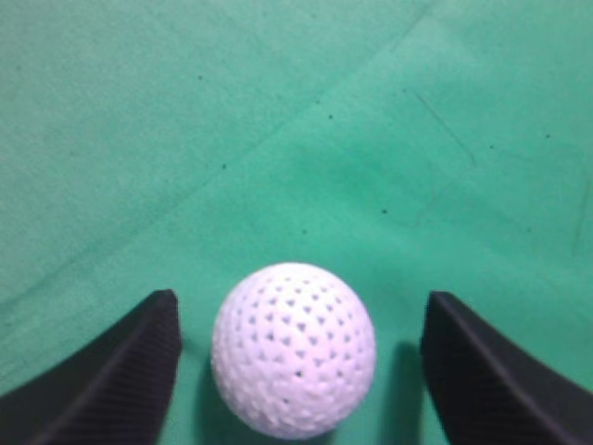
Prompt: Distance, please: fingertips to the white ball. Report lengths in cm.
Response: 2.8 cm

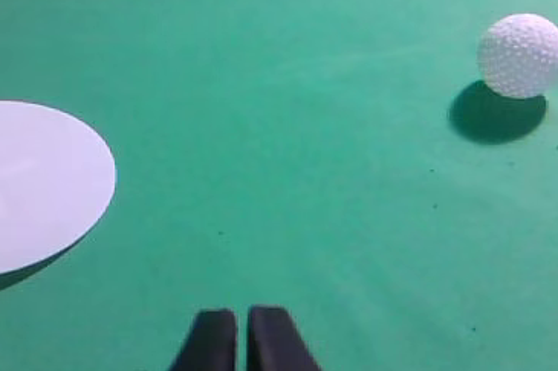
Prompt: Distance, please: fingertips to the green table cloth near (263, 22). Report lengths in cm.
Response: 34.8 cm

